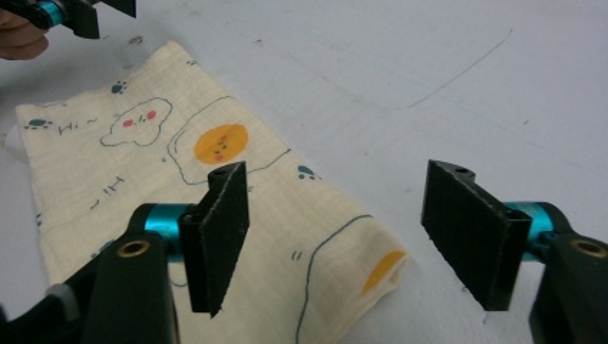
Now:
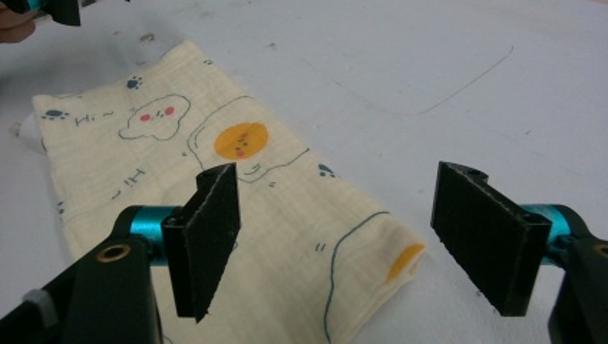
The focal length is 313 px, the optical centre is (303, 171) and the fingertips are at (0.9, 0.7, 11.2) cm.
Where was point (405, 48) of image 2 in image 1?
[396, 36]
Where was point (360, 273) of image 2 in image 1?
[336, 283]
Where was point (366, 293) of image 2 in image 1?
[341, 305]
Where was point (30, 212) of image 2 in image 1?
[10, 225]
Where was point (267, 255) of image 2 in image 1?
[242, 265]
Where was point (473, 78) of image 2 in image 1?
[468, 65]
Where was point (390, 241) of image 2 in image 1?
[369, 248]
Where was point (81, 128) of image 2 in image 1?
[63, 136]
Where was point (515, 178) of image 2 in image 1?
[512, 172]
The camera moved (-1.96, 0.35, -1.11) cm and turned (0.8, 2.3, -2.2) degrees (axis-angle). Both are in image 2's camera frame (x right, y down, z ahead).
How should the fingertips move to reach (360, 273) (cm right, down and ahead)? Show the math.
Match in image 1: (336, 283)
Lens distortion: small
Corrected for the turn = (336, 283) rotated by (-0.8, -2.3, 2.2) degrees = (319, 289)
Parallax in x = 319 - 360 = -41 px
Pixels from centre = 319 - 303 = 16 px
Depth = (focal length · move right - pixels from centre · move ahead) / parallax = (313 · (-1.96) - 16 · (-1.11)) / (-41) = (-613.48 - (-17.76)) / (-41) = -595.72 / (-41) = 14.5 cm
Right of the camera = (x - centre x) · depth / focal length = (360 - 303) · 14.5 / 313 = 2.6 cm
Down from the camera = (y - centre y) · depth / focal length = (273 - 171) · 14.5 / 313 = 4.7 cm
Offset = (right, down, depth) - fingertips = (2.6, 4.7, 14.5) - (0.9, 0.7, 11.2) = (1.7, 4.0, 3.3) cm
Between the fingers? no
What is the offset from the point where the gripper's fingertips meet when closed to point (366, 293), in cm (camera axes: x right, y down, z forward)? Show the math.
Match in image 1: (341, 305)
Lens distortion: small
Corrected for the turn = (341, 305) rotated by (-0.8, -2.3, 2.2) degrees = (323, 311)
Parallax in x = 323 - 366 = -43 px
Pixels from centre = 323 - 303 = 20 px
Depth = (focal length · move right - pixels from centre · move ahead) / parallax = (313 · (-1.96) - 20 · (-1.11)) / (-43) = (-613.48 - (-22.2)) / (-43) = -591.28 / (-43) = 13.8 cm
Right of the camera = (x - centre x) · depth / focal length = (366 - 303) · 13.8 / 313 = 2.8 cm
Down from the camera = (y - centre y) · depth / focal length = (293 - 171) · 13.8 / 313 = 5.4 cm
Offset = (right, down, depth) - fingertips = (2.8, 5.4, 13.8) - (0.9, 0.7, 11.2) = (1.9, 4.7, 2.6) cm
Between the fingers? no
